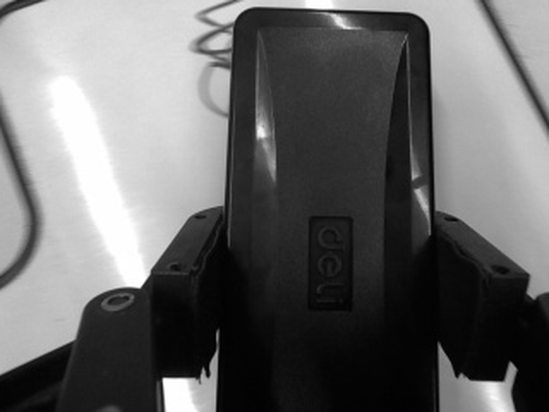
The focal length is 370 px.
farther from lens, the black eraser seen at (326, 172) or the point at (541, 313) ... The black eraser seen at (326, 172)
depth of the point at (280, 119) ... 8.1 centimetres
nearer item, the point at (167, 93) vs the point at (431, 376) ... The point at (431, 376)
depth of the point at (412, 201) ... 7.8 centimetres
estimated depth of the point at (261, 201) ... 7.9 centimetres
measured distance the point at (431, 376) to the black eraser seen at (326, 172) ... 4.6 centimetres
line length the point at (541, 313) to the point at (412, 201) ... 3.0 centimetres
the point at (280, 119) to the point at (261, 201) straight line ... 1.8 centimetres
